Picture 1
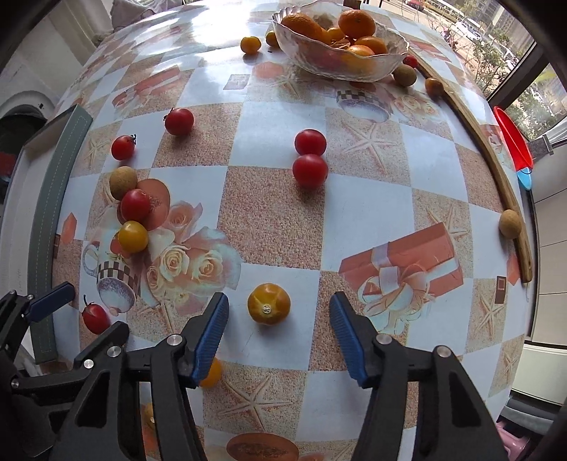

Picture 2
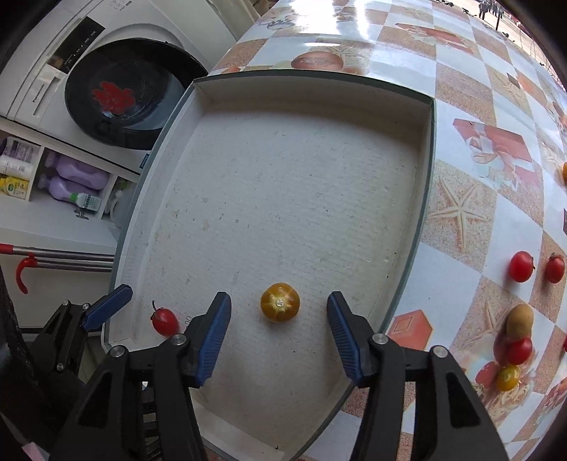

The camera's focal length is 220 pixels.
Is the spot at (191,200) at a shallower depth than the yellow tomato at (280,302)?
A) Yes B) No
B
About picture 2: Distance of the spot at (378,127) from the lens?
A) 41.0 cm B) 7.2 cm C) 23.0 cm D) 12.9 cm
D
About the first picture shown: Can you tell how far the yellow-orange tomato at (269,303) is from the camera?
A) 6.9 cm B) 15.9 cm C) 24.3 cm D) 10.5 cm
D
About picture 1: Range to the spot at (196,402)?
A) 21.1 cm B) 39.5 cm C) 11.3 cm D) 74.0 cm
C
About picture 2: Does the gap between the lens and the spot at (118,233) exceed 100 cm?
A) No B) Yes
A
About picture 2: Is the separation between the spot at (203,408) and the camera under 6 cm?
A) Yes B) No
B
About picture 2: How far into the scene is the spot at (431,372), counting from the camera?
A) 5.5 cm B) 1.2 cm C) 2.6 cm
A
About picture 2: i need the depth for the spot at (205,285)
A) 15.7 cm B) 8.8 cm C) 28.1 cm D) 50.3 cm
A
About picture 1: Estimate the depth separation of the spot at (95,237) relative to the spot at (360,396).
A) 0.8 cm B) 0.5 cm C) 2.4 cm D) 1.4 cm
C
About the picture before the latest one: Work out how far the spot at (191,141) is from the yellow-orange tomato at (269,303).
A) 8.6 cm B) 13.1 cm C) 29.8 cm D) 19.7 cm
B
